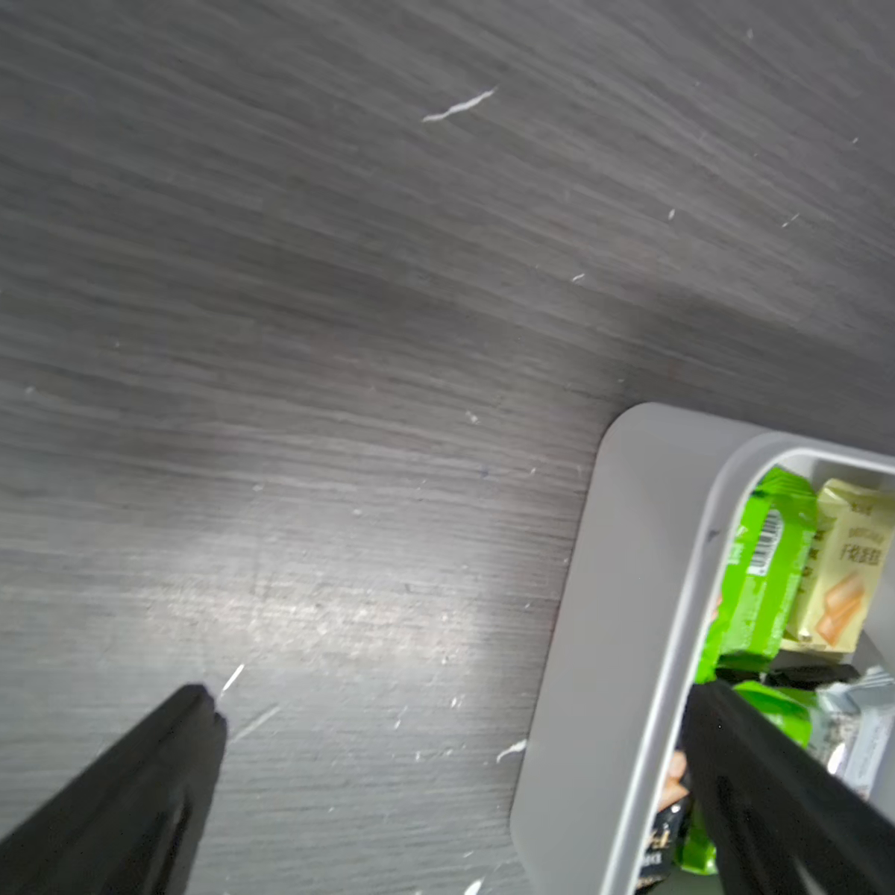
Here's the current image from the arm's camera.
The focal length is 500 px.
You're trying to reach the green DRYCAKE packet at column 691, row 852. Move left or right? right
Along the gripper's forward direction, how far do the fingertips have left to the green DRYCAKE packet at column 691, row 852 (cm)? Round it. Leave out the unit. 4
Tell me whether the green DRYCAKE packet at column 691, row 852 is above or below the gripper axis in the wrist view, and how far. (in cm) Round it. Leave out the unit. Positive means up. -14
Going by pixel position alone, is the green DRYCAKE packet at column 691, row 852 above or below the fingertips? below
